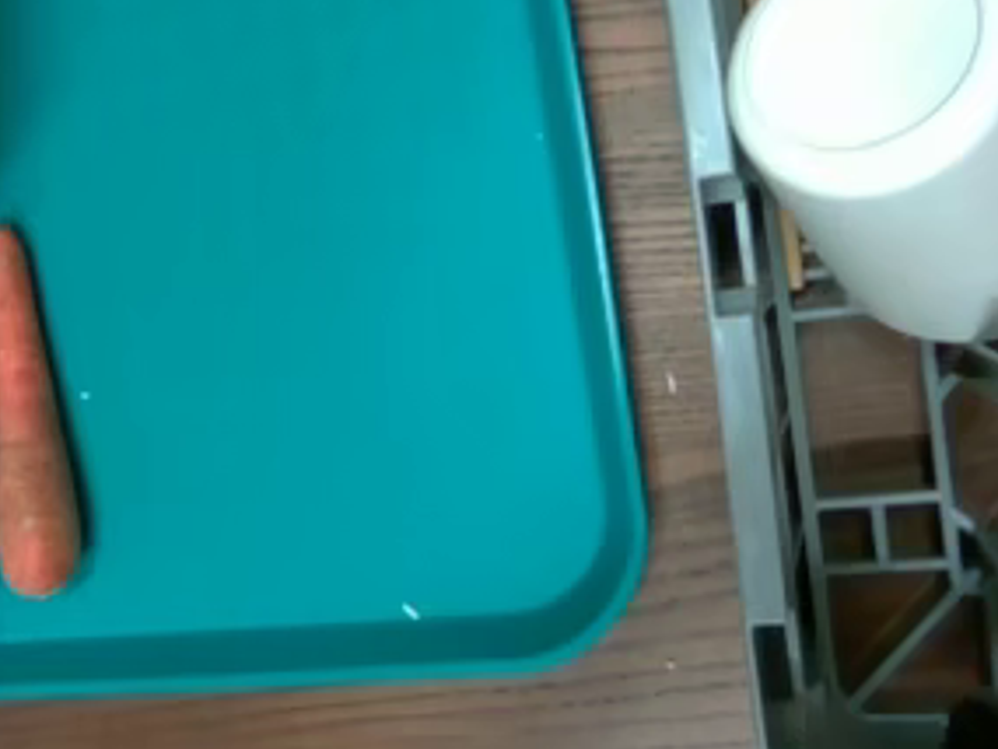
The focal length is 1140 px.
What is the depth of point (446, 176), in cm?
35.7
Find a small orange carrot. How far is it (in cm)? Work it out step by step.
Position in the image: (33, 477)
Edges: (3, 225), (44, 597)
Span in pixels = sqrt((44 - 3)^2 + (597 - 225)^2) = 374 px
Physical span ≈ 13.0 cm
Distance = focal length * physical span / span in pixels = 1140 * 13.0 / 374 = 39.6 cm
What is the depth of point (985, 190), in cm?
21.3
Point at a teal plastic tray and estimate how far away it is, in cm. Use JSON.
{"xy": [257, 96], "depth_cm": 37.6}
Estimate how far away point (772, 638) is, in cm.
24.6
